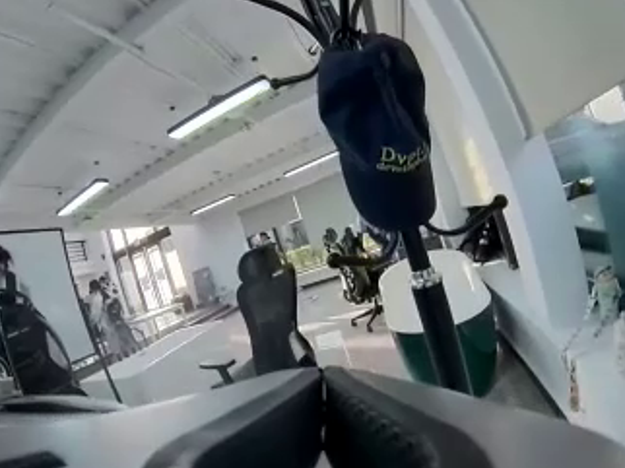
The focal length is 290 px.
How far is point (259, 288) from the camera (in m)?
1.526
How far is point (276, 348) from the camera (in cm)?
153.0
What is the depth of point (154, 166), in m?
3.897
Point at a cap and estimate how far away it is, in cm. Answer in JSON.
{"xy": [371, 90], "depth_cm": 30.7}
